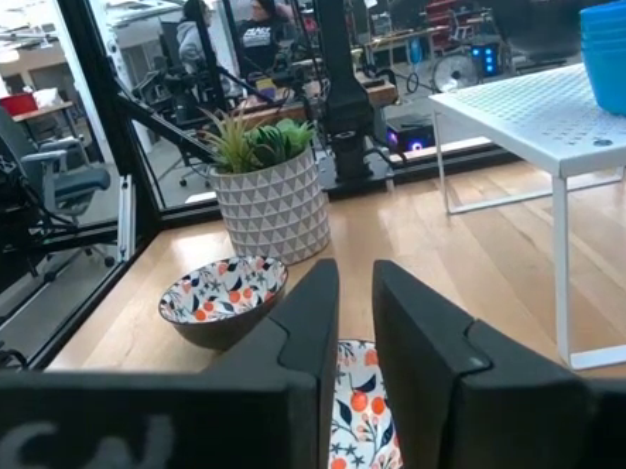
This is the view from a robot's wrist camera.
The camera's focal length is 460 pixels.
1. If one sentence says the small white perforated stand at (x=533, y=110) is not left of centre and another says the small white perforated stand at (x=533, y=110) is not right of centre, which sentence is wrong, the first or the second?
The second
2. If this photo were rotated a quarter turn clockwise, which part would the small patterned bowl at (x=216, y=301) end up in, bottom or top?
Top
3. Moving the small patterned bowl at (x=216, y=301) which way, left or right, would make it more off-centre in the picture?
Left
